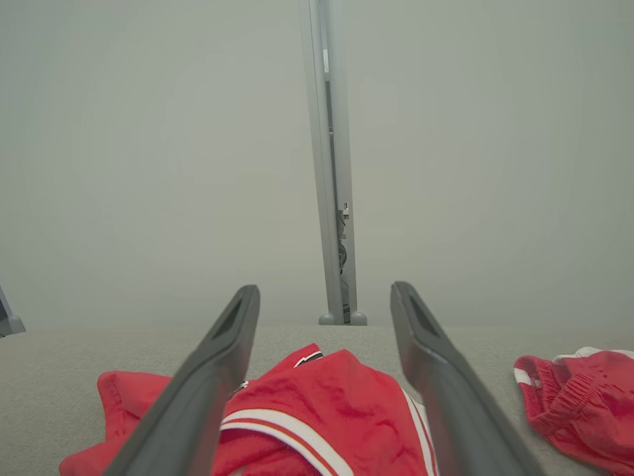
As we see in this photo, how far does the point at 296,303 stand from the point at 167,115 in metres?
0.49

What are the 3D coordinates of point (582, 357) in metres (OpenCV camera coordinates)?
(0.233, 0.104, 0.272)

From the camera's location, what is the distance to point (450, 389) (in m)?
0.07

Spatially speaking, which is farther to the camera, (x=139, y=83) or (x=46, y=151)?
(x=46, y=151)

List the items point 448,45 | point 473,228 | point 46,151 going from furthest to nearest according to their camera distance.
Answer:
point 46,151
point 473,228
point 448,45

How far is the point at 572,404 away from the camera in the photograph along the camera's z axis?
0.714ft

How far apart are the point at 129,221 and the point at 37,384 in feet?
1.55

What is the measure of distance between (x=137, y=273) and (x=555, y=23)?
989 mm

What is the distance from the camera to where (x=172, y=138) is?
70.9 cm

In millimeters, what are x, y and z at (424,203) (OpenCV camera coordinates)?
(213, -69, 659)

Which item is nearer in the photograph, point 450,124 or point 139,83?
point 450,124

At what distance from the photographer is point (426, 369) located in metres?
0.07

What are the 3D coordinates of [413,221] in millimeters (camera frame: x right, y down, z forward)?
(196, -33, 673)

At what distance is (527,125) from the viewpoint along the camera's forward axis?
0.59 meters

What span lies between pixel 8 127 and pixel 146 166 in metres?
0.37

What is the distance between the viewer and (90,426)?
29.4cm

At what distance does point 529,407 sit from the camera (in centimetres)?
26.3

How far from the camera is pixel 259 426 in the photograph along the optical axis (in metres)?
0.20

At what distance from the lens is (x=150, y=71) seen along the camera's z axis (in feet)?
2.23

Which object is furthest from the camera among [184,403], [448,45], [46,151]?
[46,151]

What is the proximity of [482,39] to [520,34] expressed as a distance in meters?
0.06

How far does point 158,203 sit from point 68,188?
0.783 feet
